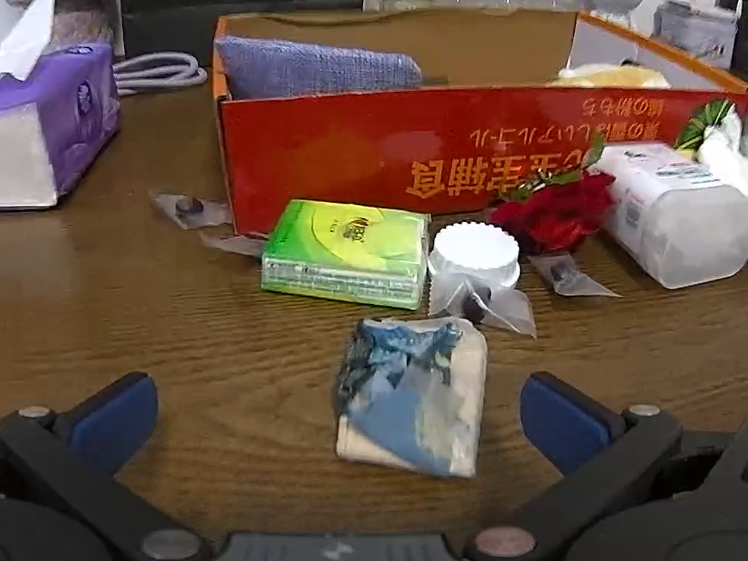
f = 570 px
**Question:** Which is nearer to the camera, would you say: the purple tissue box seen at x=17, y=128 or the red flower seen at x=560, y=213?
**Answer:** That would be the red flower.

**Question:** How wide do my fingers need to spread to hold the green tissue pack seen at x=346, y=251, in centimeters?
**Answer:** Just about 6.7 cm.

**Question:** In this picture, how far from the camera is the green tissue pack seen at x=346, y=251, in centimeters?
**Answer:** Looks like 23.3 cm.

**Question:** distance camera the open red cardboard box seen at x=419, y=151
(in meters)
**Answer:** Roughly 0.266 m.

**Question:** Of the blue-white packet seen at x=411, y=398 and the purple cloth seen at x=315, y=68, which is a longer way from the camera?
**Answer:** The purple cloth, it's more distant.

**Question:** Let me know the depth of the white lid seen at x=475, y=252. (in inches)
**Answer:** 9.4 in, roughly.

